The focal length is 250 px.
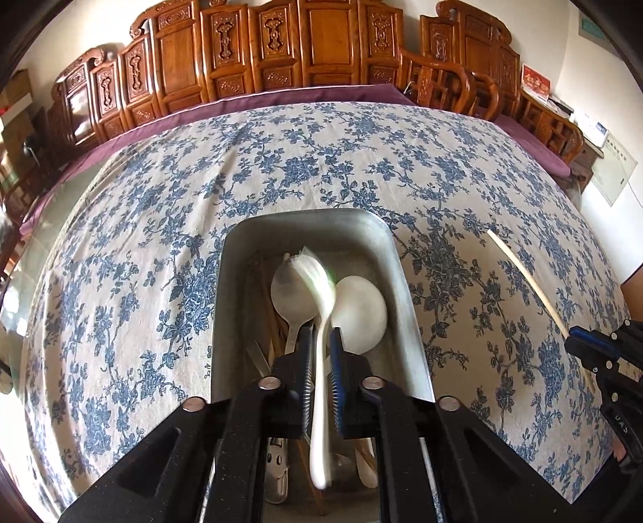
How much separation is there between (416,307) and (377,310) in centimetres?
5.3

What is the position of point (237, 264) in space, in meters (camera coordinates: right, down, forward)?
(-0.064, -0.007, 0.182)

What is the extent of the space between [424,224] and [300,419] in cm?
24.2

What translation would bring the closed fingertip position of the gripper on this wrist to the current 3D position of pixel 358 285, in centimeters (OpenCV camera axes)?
(2.7, -2.6, 4.6)

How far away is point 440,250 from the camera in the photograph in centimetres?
23.3

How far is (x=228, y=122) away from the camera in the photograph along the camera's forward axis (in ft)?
1.37

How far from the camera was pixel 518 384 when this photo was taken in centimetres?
15.5

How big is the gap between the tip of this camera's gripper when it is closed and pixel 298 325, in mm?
48

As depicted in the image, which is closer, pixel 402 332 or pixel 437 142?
pixel 402 332

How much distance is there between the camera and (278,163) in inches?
12.46

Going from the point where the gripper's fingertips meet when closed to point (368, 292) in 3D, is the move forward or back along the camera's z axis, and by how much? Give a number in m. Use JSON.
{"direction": "forward", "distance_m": 0.044}

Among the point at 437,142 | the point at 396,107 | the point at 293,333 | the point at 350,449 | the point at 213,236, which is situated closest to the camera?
the point at 350,449

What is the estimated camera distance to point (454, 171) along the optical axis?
12.48 inches

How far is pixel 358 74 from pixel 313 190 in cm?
101.4

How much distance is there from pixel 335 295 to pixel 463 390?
5.19 inches

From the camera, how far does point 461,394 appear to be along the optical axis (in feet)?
0.52

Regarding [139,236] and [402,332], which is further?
[139,236]

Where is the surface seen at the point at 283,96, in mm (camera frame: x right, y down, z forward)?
(-149, -701, 787)

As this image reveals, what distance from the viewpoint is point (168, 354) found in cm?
17.5

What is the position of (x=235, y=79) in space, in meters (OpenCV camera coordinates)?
(-0.386, -0.876, 0.813)

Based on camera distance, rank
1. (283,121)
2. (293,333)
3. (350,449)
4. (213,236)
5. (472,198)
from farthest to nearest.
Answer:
(283,121)
(472,198)
(213,236)
(293,333)
(350,449)

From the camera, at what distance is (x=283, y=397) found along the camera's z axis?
7.7 cm

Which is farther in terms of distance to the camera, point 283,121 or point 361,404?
point 283,121

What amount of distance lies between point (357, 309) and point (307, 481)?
5.10 inches

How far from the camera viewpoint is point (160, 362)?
17.1 centimetres

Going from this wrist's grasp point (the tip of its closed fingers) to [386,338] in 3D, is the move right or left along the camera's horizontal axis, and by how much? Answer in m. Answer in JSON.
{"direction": "right", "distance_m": 0.051}

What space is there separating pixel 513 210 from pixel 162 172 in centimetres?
55.9
